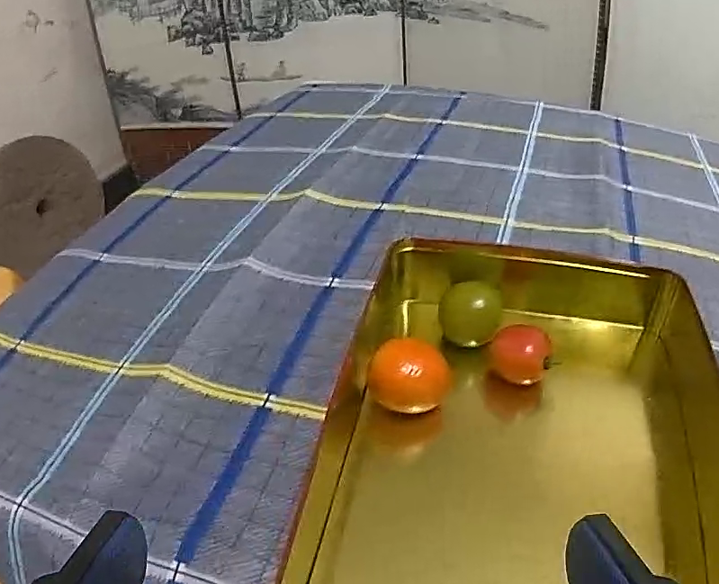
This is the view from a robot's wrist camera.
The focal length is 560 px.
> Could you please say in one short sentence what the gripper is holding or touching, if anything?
The gripper doesn't appear to be holding or touching anything.
> How much farther into the scene does the round stone disc located at column 35, row 201 lie than the spot at pixel column 349, row 231? Measure in cm. Just the number.
97
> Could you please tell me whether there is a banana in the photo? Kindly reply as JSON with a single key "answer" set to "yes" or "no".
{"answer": "no"}
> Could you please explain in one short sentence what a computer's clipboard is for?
It temporarily stores copied or cut content so that it can be pasted elsewhere.
> What distance separates the orange fruit located at column 408, row 374 from the camera? Measure in cm. Just the number.
26
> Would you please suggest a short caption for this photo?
Three fruits in a shiny gold tray
